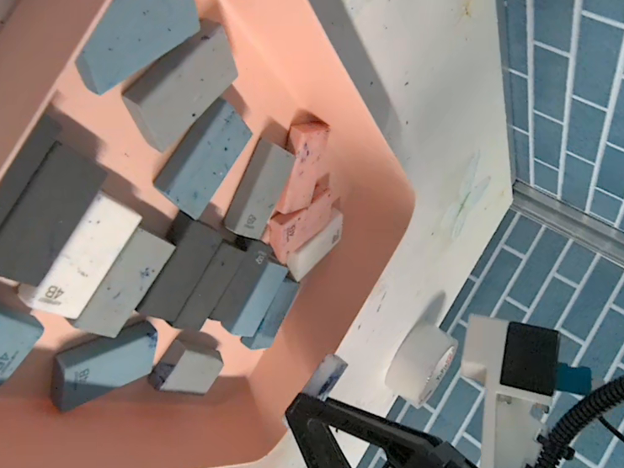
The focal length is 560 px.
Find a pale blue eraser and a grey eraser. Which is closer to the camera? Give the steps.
Pale blue eraser: at (207, 152), depth ≈ 23.4 cm
Grey eraser: at (190, 76), depth ≈ 20.8 cm
Comparison: 20.8 < 23.4
Closer to the camera: grey eraser
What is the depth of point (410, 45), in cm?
36.1
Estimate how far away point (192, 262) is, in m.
0.255
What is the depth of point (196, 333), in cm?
30.5
